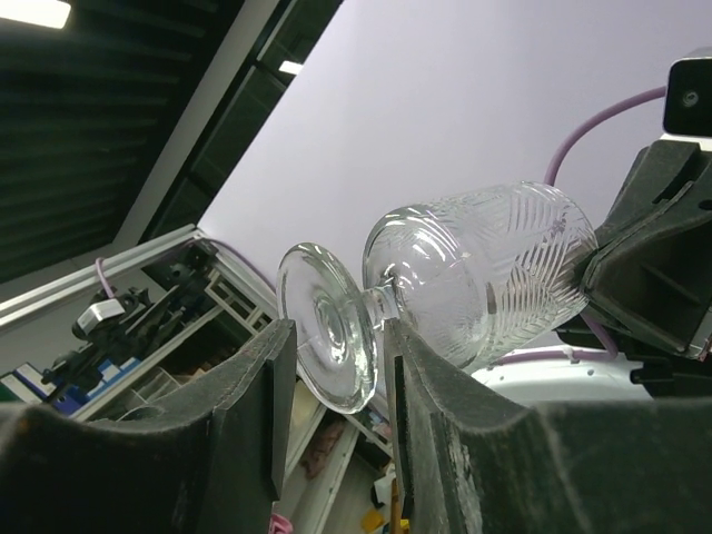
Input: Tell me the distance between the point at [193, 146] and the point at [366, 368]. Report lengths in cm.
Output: 382.2 centimetres
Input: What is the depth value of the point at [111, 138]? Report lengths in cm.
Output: 326.8 centimetres
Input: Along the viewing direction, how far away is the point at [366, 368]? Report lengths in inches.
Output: 5.0 inches
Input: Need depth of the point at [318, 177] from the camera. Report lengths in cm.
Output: 85.8 centimetres
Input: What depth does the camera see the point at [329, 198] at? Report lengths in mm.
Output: 864 millimetres
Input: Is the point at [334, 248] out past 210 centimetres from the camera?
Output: no
